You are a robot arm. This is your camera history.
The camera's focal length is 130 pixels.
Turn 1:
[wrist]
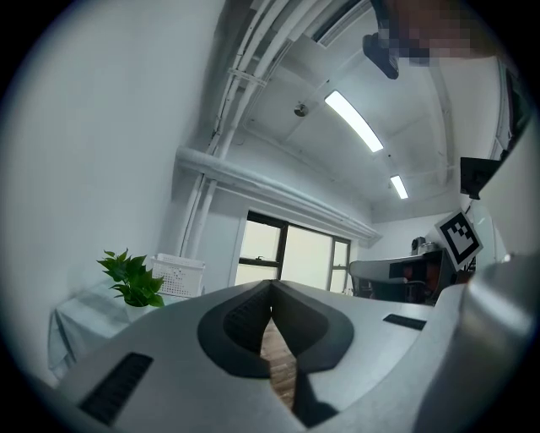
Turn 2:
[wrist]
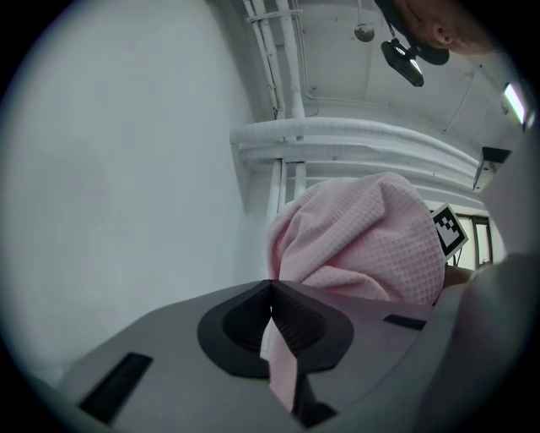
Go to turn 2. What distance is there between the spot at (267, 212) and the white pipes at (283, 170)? 1.3 ft.
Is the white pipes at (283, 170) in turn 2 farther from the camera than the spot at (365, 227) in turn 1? Nope.
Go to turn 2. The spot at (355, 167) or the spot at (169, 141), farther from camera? The spot at (355, 167).
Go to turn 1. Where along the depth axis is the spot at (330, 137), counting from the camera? 7.0 ft.
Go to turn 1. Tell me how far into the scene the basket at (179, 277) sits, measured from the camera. 2.2 ft.
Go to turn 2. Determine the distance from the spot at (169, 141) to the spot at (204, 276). 2.4 ft.
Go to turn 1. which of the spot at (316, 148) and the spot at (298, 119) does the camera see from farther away The spot at (316, 148).
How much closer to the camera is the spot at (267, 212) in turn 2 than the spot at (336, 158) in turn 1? 5.5 ft.
